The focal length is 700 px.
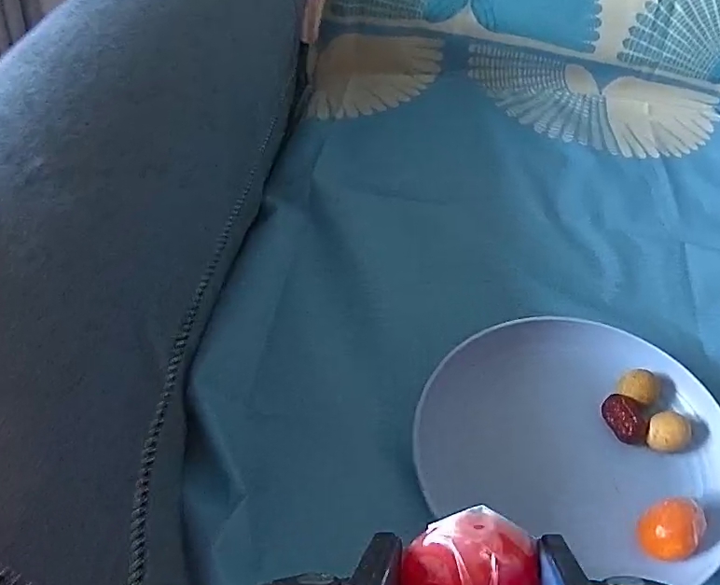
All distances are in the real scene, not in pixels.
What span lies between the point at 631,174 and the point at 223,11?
0.374 metres

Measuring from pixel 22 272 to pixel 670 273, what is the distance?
447 mm

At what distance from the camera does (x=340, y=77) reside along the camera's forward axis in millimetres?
675

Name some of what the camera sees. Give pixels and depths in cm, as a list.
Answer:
- pale blue plate (493, 404): 39.9 cm
- blue cloth (587, 245): 51.9 cm
- small orange (671, 527): 32.1 cm
- dark red date (621, 418): 38.4 cm

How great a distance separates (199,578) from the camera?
311 millimetres

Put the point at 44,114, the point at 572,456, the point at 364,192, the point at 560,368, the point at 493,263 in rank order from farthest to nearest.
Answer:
the point at 364,192, the point at 493,263, the point at 560,368, the point at 572,456, the point at 44,114

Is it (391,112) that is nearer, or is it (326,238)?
(326,238)

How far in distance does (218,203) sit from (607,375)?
0.274 metres

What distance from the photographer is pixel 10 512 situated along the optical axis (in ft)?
0.753

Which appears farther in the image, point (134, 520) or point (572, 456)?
point (572, 456)

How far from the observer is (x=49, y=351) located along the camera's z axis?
0.915 ft

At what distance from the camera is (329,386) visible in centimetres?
41.4

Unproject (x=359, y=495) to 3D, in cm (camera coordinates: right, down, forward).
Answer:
(-0.2, 10.8, 36.0)

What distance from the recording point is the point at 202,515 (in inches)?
13.44

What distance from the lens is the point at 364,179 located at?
0.563 meters

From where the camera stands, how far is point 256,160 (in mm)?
525

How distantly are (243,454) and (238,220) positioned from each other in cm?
18.1

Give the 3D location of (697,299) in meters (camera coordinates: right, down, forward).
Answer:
(0.254, 0.001, 0.483)
